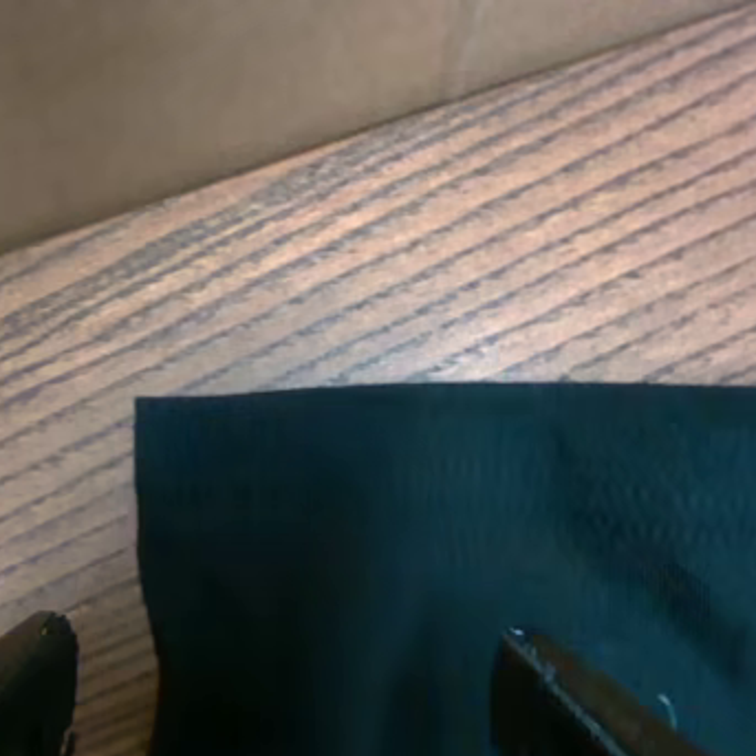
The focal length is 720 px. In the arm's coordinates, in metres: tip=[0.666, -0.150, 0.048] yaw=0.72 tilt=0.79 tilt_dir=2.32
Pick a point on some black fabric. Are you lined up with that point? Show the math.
Black fabric: at (710, 530)
Where the gripper would land if it went straight down: (290, 649)
Error right in the image ~ 0.080 m
Error up in the image ~ 0.022 m
Image right, in the arm's axes = (cos(yaw), sin(yaw)) = (cos(0.72), sin(0.72)) = (0.752, 0.659)
Image up, in the arm's axes = (-sin(yaw), cos(yaw)) = (-0.659, 0.752)
Move = error right * image right + error up * image up = 0.080 * (0.752, 0.659) + 0.022 * (-0.659, 0.752) = (0.046, 0.069) m
Goal = tip + move = (0.666, -0.150) + (0.046, 0.069) = (0.712, -0.081) m
Distance to move = sqrt(0.046**2 + 0.069**2) = 0.083 m
Lined up (within 0.02 m)? 0.083 >= 0.02, so no
